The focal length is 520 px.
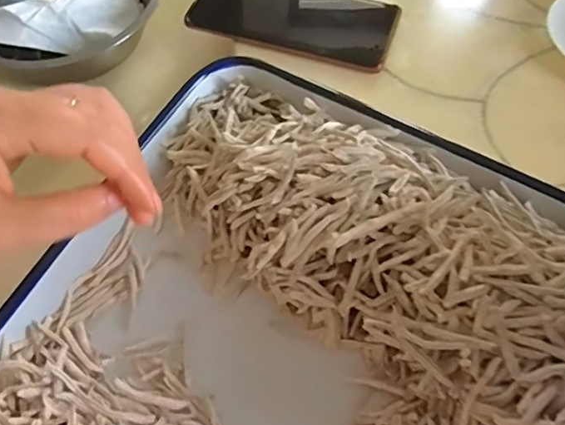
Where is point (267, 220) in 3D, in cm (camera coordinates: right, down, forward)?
(-0.9, 0.4, 28.5)

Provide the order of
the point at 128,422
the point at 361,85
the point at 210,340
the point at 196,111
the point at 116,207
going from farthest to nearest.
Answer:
the point at 361,85, the point at 196,111, the point at 210,340, the point at 128,422, the point at 116,207

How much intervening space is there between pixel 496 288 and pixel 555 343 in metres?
0.032

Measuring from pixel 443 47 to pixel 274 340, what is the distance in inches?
9.93

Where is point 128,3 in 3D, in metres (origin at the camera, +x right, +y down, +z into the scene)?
(-0.136, -0.184, 0.441)

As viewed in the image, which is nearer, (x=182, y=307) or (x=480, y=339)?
(x=480, y=339)

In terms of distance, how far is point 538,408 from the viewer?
235mm

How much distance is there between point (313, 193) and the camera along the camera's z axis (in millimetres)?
283

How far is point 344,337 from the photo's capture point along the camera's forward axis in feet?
0.946

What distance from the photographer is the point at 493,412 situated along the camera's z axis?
0.806 feet

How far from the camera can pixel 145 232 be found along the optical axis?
1.082 feet

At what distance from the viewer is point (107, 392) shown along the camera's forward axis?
28.4 centimetres

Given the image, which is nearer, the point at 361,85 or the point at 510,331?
the point at 510,331

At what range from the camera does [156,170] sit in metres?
0.336

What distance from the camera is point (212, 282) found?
31.3 centimetres

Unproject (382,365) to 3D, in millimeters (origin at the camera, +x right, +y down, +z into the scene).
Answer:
(51, 78, 284)

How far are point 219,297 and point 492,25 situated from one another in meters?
0.296

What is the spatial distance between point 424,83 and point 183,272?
217mm

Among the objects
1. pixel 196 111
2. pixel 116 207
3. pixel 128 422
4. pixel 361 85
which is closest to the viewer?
pixel 116 207

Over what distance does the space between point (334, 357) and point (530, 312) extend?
0.098 meters

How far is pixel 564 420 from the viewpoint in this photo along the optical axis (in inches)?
9.07

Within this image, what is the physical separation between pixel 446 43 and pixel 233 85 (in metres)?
0.173
